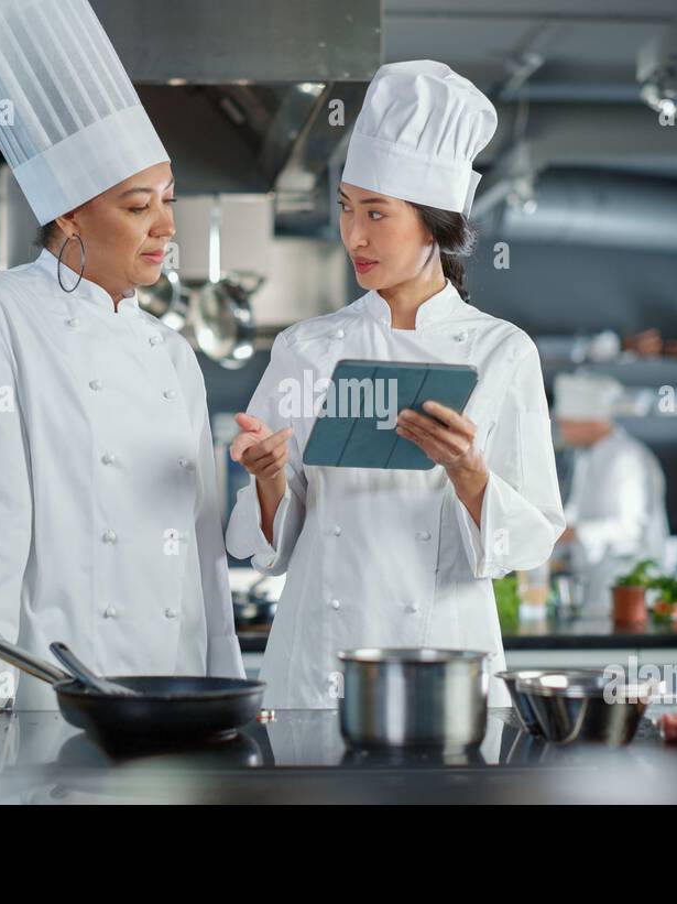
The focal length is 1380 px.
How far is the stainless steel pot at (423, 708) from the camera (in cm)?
151.2
